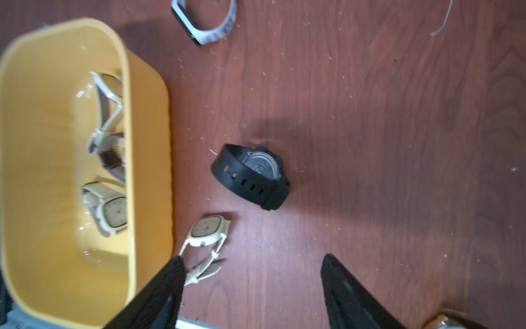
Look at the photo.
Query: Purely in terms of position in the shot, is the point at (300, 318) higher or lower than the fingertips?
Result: In the shot, the point at (300, 318) appears lower than the fingertips.
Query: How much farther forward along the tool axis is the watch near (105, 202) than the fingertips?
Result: Around 8.8 centimeters to go.
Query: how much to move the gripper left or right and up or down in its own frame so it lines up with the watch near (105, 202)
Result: It's 15.4 centimeters left and 3.2 centimeters down.
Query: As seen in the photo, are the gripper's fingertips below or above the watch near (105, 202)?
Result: The gripper's fingertips appear below the watch near (105, 202) in the photo.
